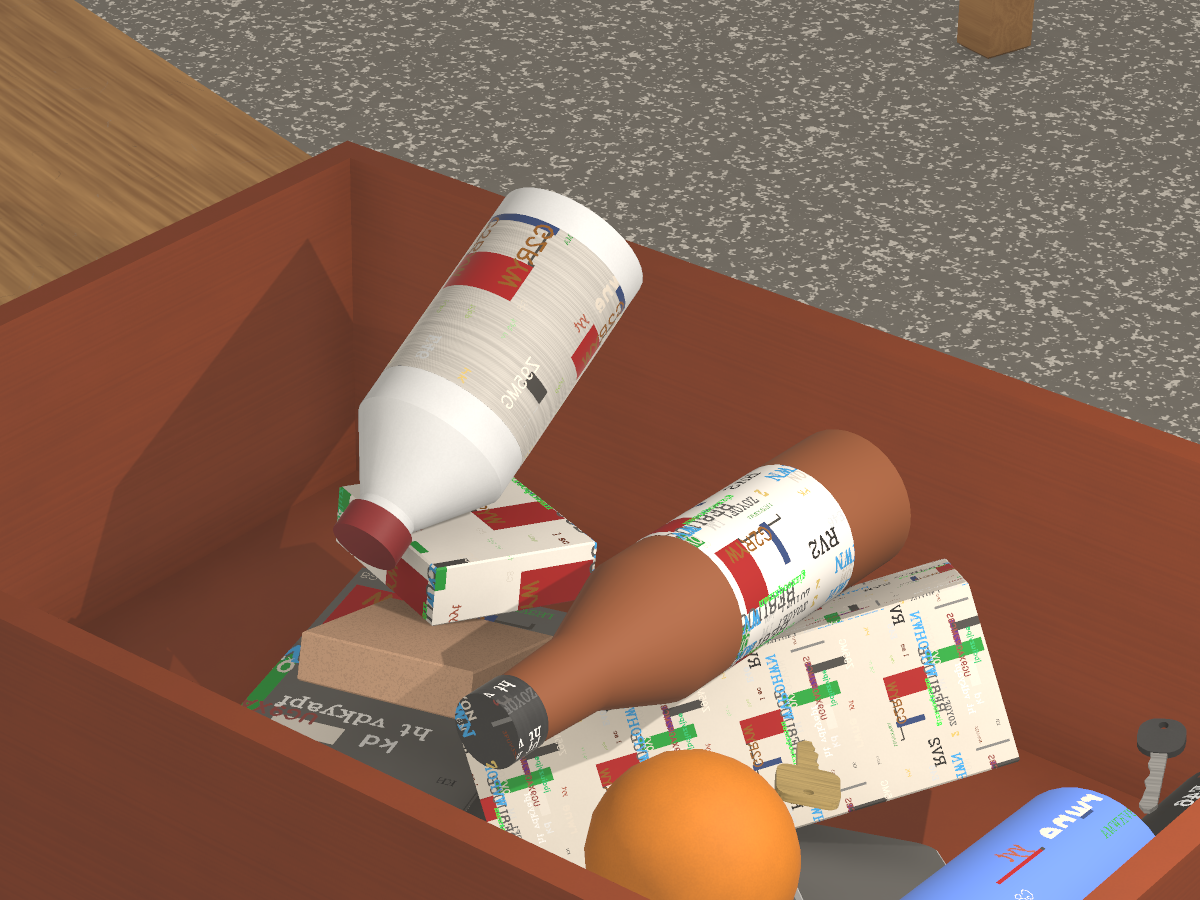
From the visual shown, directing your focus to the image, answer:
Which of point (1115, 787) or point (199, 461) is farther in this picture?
point (199, 461)

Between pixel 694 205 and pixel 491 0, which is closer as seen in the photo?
pixel 694 205

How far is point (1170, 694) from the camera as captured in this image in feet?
5.001

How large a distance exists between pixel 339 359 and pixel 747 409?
0.778ft

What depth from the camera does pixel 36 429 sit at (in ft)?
5.239

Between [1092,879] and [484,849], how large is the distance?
0.218 metres

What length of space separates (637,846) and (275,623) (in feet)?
1.330

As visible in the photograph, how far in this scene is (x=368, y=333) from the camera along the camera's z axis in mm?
1750

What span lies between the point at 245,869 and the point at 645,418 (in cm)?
40.4

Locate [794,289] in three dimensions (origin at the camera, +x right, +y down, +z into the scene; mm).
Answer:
(180, -149, 3402)

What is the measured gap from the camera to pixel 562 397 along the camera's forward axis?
60.46 inches

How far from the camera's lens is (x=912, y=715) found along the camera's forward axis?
142.9cm

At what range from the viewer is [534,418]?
4.982 feet

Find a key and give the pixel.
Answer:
(1159, 750)

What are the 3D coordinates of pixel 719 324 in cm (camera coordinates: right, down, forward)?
(5.2, -5.5, 160.5)

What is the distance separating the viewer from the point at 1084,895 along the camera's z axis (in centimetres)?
127.6

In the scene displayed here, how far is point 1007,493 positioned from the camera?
1538 mm

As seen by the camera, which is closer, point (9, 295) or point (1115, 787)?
point (1115, 787)
